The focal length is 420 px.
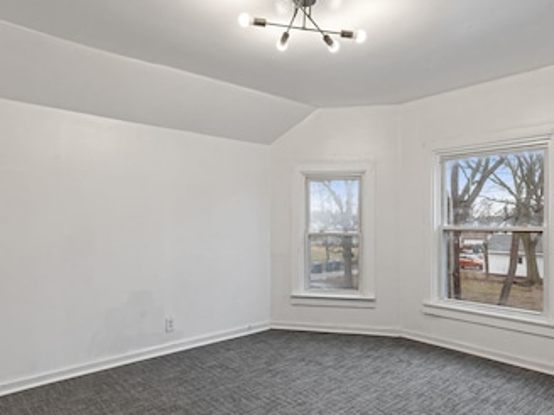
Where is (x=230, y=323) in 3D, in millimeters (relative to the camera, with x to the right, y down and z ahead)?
(-475, 1226, 4412)

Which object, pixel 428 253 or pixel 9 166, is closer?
pixel 9 166

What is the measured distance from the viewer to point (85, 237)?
140 inches

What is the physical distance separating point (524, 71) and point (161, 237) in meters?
3.48

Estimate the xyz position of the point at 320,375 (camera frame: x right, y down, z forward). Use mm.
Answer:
(354, 1353, 3314)

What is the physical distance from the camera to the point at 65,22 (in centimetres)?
260

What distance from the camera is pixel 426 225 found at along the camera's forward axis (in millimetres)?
4128

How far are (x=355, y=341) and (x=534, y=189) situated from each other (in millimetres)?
2177

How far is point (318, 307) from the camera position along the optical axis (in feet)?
15.0

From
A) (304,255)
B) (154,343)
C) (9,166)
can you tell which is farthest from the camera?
(304,255)

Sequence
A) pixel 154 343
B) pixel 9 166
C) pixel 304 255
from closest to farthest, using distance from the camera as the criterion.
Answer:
pixel 9 166 < pixel 154 343 < pixel 304 255

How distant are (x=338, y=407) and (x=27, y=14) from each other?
121 inches

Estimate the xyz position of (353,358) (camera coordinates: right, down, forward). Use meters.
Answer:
(0.70, 1.36, 3.69)

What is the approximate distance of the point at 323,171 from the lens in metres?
4.61

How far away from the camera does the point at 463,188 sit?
157 inches

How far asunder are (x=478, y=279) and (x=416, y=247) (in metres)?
0.65

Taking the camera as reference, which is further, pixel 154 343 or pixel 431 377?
pixel 154 343

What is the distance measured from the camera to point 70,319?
344 cm

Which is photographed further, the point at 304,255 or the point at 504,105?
the point at 304,255

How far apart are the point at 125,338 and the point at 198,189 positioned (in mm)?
1528

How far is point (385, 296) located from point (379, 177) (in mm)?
1254

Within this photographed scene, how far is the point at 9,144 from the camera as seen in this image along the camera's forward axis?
3.20 metres

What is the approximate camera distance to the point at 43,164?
336cm
